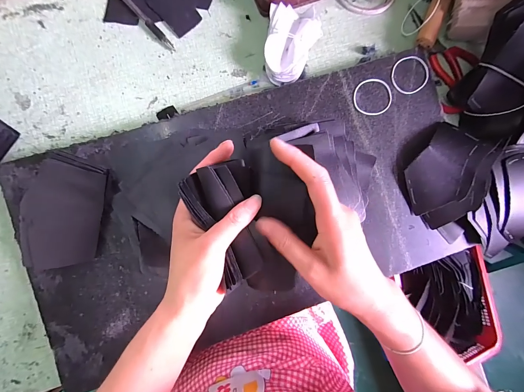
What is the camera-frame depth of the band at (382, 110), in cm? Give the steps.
Edges: (352, 97), (392, 97)
True size parallel to the image plane ≈ 5.7 cm
Size in pixels = 392 − 352 = 40 px
Focal length ≈ 260 px
Distance from the camera = focal length × true size / size in pixels = 260 × 5.7 / 40 = 37.0 cm
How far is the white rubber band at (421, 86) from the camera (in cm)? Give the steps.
Edges: (410, 55), (410, 94)
True size parallel to the image plane ≈ 5.6 cm
Size in pixels = 94 − 55 = 39 px
Distance from the camera = focal length × true size / size in pixels = 260 × 5.6 / 39 = 37.3 cm
